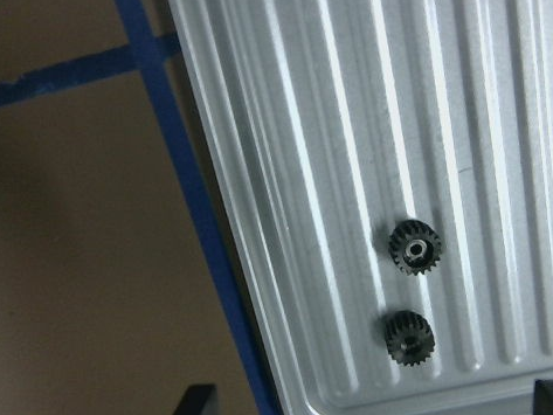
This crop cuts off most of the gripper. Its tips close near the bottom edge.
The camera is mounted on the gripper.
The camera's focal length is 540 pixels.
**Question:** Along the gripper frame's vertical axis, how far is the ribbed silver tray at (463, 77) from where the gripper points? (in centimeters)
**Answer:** 10.0 centimeters up

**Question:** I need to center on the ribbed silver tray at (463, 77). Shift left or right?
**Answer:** right

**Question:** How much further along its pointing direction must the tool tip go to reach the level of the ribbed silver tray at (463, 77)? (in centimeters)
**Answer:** 6.9 centimeters

